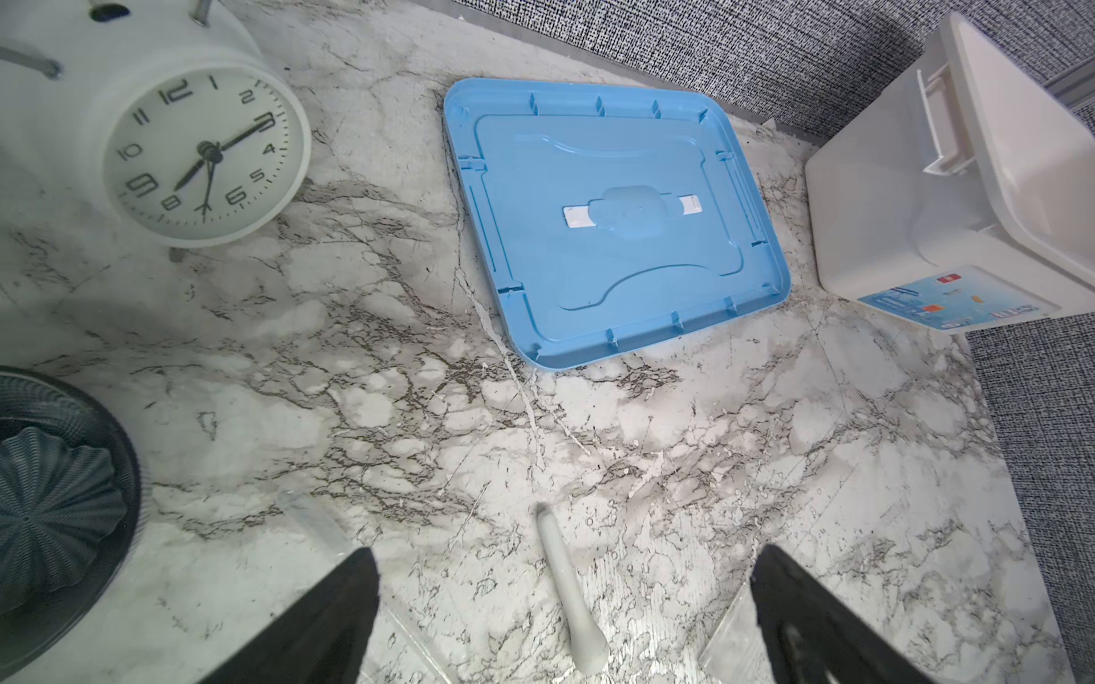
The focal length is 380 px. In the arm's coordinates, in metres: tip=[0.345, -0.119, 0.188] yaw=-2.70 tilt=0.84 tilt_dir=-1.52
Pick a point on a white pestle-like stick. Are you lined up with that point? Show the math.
White pestle-like stick: pixel (587, 637)
Where the gripper would land if lowered straight down: (452, 513)
Gap right in the image ≈ 0.089 m
Gap up in the image ≈ -0.073 m
Image right, in the arm's axes = (cos(yaw), sin(yaw)) = (cos(-2.70), sin(-2.70)) = (-0.904, -0.427)
Image up, in the arm's axes = (-sin(yaw), cos(yaw)) = (0.427, -0.904)
Move = gap right · image right + gap up · image up = 0.089 · (-0.904, -0.427) + (-0.073) · (0.427, -0.904) = (-0.112, 0.028) m
Goal = tip + move = (0.345, -0.119) + (-0.112, 0.028) = (0.233, -0.091) m
Distance to move = √((-0.112)² + 0.028²) = 0.115 m
Lined up (within 0.02 m)? 0.115 ≥ 0.02, so no
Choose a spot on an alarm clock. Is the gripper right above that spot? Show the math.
Alarm clock: pixel (157, 119)
Where the gripper would land if lowered straight down: (452, 513)
Gap right in the image ≈ -0.150 m
Gap up in the image ≈ 0.164 m
Image right, in the arm's axes = (cos(yaw), sin(yaw)) = (cos(-2.70), sin(-2.70)) = (-0.904, -0.427)
Image up, in the arm's axes = (-sin(yaw), cos(yaw)) = (0.427, -0.904)
Move = gap right · image right + gap up · image up = -0.150 · (-0.904, -0.427) + 0.164 · (0.427, -0.904) = (0.206, -0.084) m
Goal = tip + move = (0.345, -0.119) + (0.206, -0.084) = (0.551, -0.203) m
Distance to move = √(0.206² + (-0.084)²) = 0.222 m
Lined up (within 0.02 m)? 0.222 ≥ 0.02, so no
